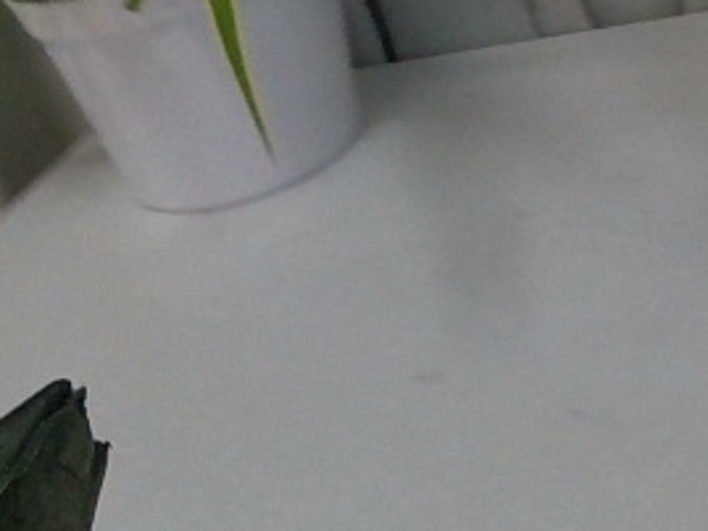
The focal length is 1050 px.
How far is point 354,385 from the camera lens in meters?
0.409

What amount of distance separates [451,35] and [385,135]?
0.120 metres

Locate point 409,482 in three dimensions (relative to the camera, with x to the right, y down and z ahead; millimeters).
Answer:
(19, 72, 354)

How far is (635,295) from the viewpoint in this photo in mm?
405

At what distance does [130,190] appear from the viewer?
2.003 feet

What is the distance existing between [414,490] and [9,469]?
27.5 cm

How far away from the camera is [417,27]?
684 mm

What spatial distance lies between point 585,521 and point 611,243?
15.9 centimetres

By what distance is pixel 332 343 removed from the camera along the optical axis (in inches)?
17.28

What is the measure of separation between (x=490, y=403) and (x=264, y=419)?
0.089 metres

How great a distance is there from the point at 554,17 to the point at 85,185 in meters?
0.313

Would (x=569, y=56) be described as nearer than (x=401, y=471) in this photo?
No

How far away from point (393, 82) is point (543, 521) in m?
0.404

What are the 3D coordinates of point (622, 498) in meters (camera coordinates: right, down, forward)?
(0.082, 0.071, 0.321)

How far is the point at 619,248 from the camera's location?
43.8cm

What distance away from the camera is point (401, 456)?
0.367 meters

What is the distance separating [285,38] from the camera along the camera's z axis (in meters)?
0.536

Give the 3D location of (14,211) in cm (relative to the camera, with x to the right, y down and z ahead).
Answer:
(-20.7, -3.4, 65.5)

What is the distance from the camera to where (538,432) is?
1.167 feet
